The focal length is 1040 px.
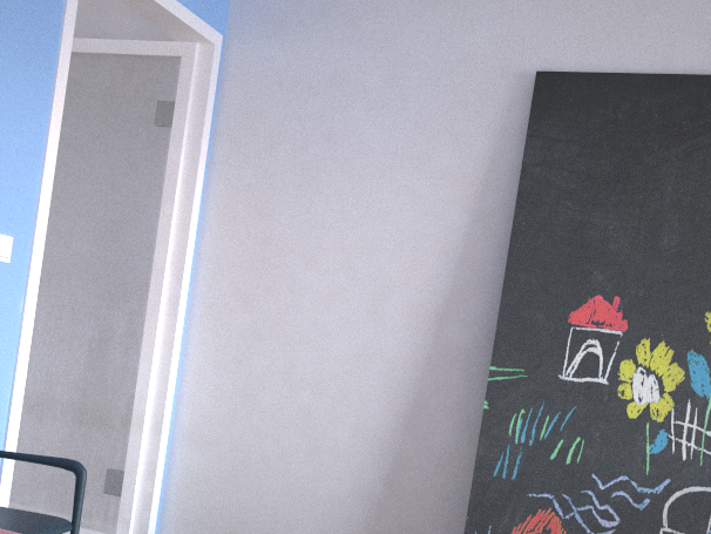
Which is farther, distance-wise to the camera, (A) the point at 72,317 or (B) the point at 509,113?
(A) the point at 72,317

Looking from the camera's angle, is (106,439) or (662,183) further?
(106,439)

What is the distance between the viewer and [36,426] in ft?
13.8

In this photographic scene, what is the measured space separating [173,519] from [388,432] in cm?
98

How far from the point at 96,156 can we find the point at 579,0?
6.47ft

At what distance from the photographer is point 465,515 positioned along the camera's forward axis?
12.2 feet

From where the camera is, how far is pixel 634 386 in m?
3.48

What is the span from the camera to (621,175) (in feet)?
12.0

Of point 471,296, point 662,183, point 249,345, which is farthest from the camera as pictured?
point 249,345

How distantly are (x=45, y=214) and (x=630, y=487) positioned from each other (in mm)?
2082

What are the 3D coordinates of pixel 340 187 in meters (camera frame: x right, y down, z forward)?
(-0.06, -0.31, 4.06)

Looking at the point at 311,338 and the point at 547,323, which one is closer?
the point at 547,323

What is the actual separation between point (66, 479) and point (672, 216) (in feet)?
8.32

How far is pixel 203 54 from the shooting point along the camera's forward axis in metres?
4.23

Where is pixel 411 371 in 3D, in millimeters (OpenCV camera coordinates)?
(207, 390, 3871)

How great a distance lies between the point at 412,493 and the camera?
150 inches

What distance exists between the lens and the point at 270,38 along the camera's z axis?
4241 mm

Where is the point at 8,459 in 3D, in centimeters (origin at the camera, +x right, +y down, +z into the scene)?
(-109, 60, 317)

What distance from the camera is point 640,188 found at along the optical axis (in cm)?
362

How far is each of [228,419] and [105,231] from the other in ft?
3.04

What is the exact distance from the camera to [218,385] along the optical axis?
13.5 feet

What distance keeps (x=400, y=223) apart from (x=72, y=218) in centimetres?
138

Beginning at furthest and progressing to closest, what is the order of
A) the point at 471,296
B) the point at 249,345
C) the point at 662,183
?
the point at 249,345
the point at 471,296
the point at 662,183
